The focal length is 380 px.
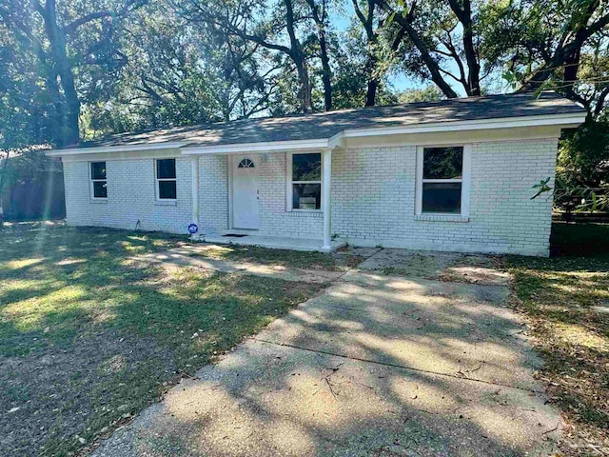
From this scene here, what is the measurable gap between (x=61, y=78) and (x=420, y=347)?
2093 centimetres

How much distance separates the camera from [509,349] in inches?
136

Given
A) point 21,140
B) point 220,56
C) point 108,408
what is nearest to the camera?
point 108,408

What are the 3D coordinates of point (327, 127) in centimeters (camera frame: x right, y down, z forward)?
(59, -255, 954)

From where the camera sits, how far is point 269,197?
10.1 meters

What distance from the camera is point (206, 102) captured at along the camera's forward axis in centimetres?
2194

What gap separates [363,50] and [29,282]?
1899 centimetres

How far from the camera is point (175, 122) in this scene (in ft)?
75.7

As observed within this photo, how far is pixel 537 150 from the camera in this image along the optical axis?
24.3 feet

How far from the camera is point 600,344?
3508 mm

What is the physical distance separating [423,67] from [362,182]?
13410mm

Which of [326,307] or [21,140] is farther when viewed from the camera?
[21,140]

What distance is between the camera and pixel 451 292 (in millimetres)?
5258

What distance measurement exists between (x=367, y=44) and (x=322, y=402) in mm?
19949

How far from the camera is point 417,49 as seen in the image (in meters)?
18.5

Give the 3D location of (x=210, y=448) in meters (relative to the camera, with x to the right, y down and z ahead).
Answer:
(-0.55, 1.28, 2.21)

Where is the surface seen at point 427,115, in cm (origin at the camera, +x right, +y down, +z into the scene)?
(283, -259, 870)

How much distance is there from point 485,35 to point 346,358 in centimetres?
1733

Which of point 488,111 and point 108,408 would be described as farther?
point 488,111

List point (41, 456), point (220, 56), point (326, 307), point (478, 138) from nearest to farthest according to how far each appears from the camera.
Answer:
point (41, 456), point (326, 307), point (478, 138), point (220, 56)

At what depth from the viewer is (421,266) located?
6.95 meters

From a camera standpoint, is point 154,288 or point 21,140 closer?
point 154,288

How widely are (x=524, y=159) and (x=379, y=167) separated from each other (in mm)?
2911
